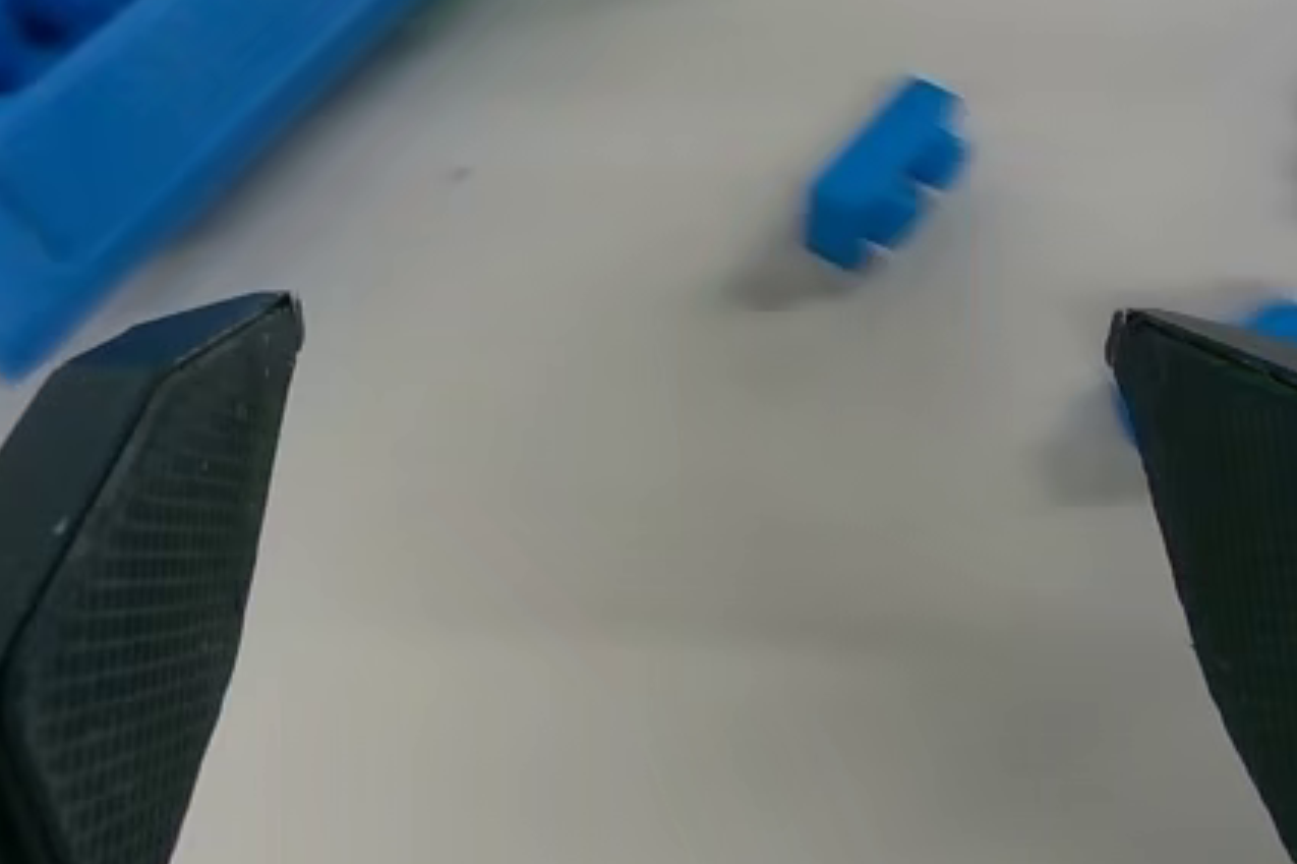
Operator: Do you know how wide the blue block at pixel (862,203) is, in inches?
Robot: Roughly 0.6 inches
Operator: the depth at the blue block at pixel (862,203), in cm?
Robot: Roughly 18.8 centimeters
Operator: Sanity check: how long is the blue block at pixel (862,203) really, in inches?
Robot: Roughly 1.3 inches
